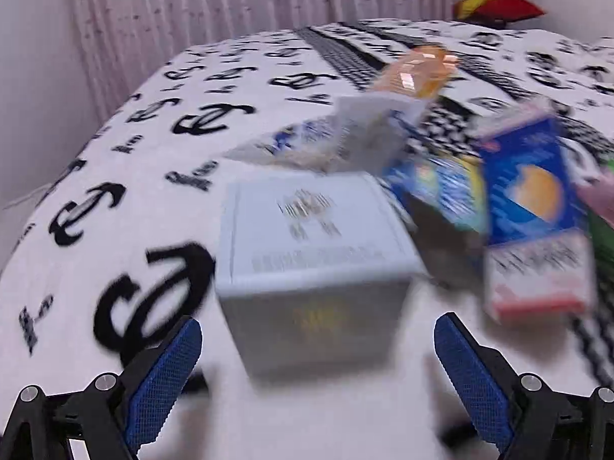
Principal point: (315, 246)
> Where in 3D space is the orange packet, relative to the camera? Use the camera axes x forward, y right, z down and give the answer in inches.
(7.1, 2.6, -4.3)
